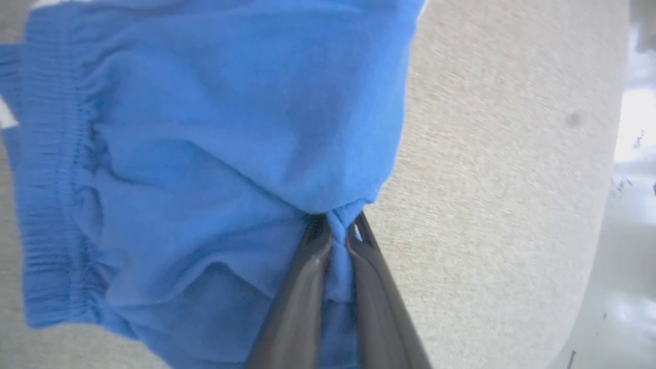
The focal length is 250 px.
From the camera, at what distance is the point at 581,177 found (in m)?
0.200

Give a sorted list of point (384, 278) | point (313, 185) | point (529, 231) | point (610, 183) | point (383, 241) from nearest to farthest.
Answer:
point (384, 278) < point (313, 185) < point (383, 241) < point (529, 231) < point (610, 183)

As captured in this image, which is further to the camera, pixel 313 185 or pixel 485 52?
pixel 485 52

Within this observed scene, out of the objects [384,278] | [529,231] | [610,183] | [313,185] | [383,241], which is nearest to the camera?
[384,278]

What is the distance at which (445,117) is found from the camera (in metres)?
0.153

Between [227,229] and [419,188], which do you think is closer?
[227,229]

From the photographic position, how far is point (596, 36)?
7.83 inches

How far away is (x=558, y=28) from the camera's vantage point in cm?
18.2

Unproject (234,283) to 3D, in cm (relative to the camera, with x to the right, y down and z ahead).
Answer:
(-3.7, 3.9, 9.9)

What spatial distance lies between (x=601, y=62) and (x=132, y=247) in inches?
13.68

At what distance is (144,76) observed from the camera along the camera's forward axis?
0.313 ft

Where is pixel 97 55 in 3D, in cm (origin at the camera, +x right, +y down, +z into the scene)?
(-9.0, -5.0, 9.5)

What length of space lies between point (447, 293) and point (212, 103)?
0.172 m

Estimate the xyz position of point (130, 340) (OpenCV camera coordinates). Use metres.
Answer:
(-0.095, 0.075, 0.118)

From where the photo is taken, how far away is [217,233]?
98mm

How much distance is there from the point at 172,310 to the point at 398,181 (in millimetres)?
124

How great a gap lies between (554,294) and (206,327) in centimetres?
25.3

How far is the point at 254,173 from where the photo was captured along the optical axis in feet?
0.307

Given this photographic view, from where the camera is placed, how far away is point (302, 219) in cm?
9.9

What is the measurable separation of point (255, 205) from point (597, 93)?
28.4 centimetres

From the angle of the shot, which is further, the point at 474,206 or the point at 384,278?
the point at 474,206

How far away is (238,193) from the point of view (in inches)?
3.85

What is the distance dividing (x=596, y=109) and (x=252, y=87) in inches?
10.71
